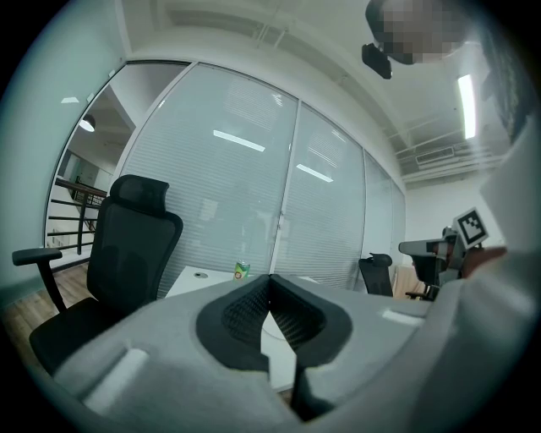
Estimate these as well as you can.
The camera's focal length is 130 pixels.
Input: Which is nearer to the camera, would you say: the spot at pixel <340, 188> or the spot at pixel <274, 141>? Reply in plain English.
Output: Pretty sure it's the spot at pixel <274, 141>.
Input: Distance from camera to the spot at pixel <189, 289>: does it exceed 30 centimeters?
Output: Yes.
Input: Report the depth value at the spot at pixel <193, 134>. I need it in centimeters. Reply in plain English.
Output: Its depth is about 66.8 centimeters.
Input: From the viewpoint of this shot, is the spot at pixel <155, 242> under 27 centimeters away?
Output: No.
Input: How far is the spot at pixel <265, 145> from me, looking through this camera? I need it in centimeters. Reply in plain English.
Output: 85.9 centimeters, roughly.
